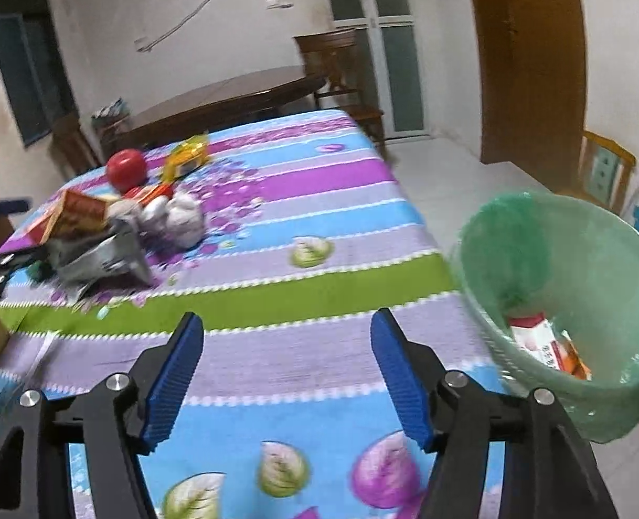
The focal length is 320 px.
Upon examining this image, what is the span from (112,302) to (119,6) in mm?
2517

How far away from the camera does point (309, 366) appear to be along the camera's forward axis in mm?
190

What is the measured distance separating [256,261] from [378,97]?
2.32 meters

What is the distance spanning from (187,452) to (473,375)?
0.546 ft

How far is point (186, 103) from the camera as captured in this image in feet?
4.17

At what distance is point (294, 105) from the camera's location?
204.7 cm

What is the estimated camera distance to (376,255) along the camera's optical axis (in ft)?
0.86

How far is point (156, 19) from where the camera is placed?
1.58 m

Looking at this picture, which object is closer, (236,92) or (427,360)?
(427,360)

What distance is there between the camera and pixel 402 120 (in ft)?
7.57

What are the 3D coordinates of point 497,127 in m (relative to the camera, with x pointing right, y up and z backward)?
(1.154, 0.807, -1.701)

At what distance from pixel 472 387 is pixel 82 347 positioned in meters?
0.28

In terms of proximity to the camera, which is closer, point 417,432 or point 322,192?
point 417,432

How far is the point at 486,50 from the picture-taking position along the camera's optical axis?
140.4 cm

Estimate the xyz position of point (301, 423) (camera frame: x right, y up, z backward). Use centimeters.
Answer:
(-0.8, -8.9, -15.8)

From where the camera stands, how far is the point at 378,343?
0.362 ft

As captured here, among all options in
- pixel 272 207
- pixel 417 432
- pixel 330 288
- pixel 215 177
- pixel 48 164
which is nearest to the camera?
pixel 417 432
